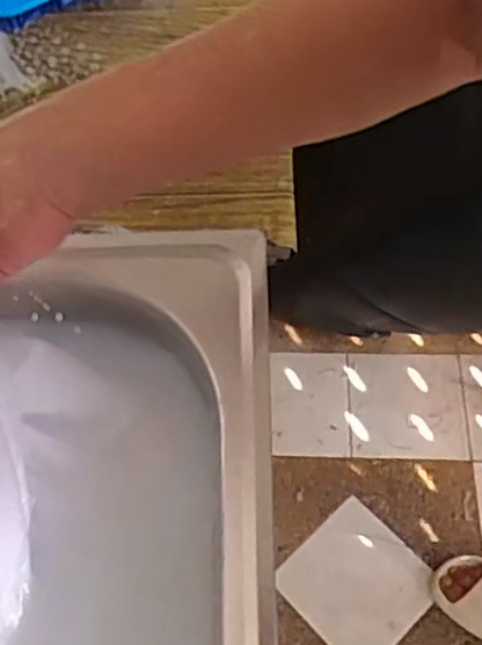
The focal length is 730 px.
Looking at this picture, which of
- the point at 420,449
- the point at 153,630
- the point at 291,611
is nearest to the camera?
the point at 153,630

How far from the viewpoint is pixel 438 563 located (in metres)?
1.161

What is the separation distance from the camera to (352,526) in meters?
1.181

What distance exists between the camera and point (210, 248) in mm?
444

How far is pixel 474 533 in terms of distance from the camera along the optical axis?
46.37 inches

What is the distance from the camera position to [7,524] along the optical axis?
379 mm

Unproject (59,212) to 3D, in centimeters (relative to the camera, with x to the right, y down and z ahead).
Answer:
(-8.2, -5.0, 32.5)

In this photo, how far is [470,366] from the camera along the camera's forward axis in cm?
131.4

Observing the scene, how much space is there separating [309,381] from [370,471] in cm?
19.0

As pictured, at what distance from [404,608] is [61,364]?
2.842 feet

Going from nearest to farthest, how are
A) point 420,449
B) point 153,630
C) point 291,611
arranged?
1. point 153,630
2. point 291,611
3. point 420,449

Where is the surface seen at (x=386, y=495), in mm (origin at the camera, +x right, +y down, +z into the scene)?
(238, 285, 1204)

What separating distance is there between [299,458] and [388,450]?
153mm

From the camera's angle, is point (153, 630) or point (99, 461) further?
point (99, 461)

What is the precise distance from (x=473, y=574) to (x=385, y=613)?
0.145 meters

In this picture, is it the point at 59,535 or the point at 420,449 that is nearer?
the point at 59,535

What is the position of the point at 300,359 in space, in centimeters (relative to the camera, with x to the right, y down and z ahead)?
(10.7, 6.6, 132.1)

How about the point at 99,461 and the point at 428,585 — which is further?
the point at 428,585

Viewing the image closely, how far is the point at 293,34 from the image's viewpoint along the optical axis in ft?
1.037

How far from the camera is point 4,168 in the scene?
30.0 cm

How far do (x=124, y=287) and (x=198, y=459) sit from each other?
4.61 inches

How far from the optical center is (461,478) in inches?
47.91

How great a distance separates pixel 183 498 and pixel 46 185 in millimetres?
208
